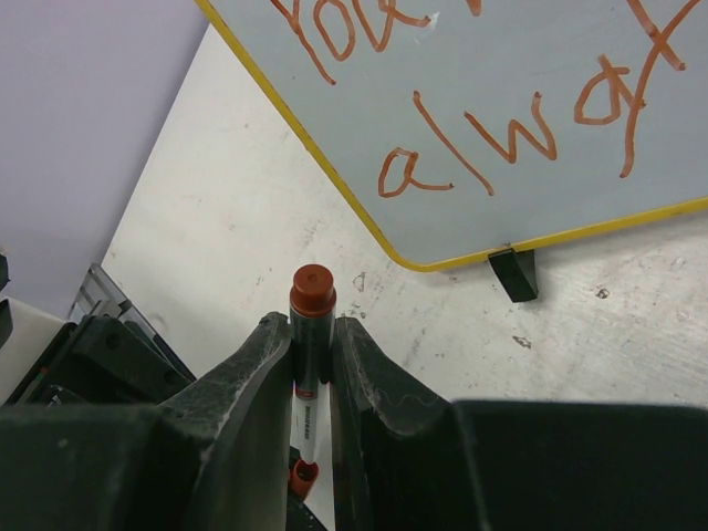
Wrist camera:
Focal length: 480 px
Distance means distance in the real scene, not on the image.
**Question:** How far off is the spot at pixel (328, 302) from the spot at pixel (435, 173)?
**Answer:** 5.6 inches

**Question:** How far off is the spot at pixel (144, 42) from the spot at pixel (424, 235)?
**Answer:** 22.6 inches

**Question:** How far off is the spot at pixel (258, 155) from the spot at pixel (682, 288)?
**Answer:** 14.7 inches

